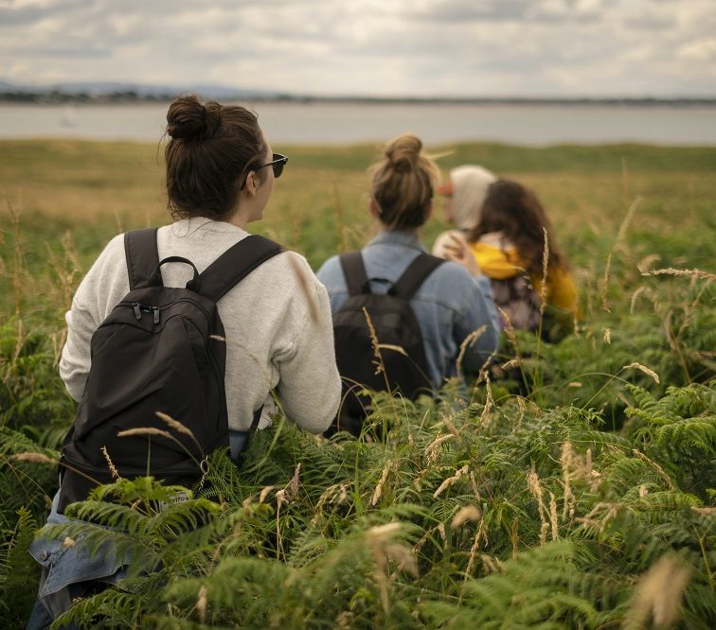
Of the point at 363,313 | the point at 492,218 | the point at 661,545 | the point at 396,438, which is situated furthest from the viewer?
the point at 492,218

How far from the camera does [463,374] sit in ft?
16.3

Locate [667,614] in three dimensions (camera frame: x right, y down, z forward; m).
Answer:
(0.62, 0.61, 1.44)

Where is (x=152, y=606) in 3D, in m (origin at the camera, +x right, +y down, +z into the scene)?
(-0.64, 0.92, 2.24)

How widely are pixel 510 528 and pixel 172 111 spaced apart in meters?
2.04

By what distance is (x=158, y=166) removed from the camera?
3.19 m

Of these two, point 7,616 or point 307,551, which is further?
point 7,616

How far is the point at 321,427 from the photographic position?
309 centimetres

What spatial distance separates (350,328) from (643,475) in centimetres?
194

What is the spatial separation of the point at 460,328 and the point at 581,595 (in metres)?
2.59

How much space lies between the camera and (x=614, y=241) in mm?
7492

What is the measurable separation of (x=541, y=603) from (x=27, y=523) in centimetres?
230

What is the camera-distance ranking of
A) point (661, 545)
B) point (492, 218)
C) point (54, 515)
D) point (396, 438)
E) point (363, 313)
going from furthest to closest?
1. point (492, 218)
2. point (363, 313)
3. point (396, 438)
4. point (54, 515)
5. point (661, 545)

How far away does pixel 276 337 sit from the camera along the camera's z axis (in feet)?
9.27

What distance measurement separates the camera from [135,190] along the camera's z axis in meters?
36.5

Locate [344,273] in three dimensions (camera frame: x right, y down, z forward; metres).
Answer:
(-0.09, -0.27, 4.62)

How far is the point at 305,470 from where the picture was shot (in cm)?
307

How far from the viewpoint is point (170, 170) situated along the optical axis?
2877mm

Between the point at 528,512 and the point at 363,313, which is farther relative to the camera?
the point at 363,313

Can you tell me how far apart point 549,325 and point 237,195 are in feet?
12.8

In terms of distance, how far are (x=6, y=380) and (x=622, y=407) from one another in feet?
11.8

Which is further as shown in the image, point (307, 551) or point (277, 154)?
point (277, 154)

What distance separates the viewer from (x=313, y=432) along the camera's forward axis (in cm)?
314
